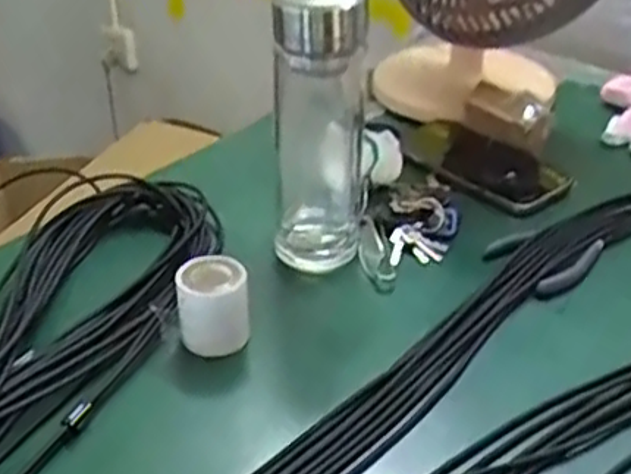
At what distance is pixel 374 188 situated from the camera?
2.305 ft

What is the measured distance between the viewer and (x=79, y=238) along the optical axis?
0.643 metres

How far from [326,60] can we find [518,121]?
25.7 centimetres

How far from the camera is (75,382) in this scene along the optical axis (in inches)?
20.54

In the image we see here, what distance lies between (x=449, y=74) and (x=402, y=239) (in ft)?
1.044

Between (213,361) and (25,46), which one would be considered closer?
(213,361)

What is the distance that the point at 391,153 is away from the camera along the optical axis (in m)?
0.738

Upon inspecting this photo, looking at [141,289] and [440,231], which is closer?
[141,289]

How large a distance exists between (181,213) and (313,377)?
18.3cm

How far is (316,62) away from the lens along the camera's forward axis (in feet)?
1.889

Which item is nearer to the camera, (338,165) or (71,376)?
(71,376)

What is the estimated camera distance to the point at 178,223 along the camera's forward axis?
0.683 metres

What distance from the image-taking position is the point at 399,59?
98.1cm

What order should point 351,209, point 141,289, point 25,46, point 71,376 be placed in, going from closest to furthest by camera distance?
1. point 71,376
2. point 141,289
3. point 351,209
4. point 25,46

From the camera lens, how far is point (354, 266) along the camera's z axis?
653 millimetres

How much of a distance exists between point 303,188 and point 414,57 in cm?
37.0

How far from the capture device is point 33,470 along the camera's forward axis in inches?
18.94

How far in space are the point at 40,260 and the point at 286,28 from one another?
0.778ft

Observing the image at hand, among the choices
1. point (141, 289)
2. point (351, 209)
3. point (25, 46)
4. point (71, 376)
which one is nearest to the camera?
point (71, 376)

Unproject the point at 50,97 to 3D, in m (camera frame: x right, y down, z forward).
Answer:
(-0.601, -0.316, 1.920)

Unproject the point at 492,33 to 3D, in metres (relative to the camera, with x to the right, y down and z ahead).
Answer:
(0.166, -0.192, 0.813)

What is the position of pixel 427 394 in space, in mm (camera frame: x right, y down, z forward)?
(73, 102, 555)

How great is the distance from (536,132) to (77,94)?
1335 mm
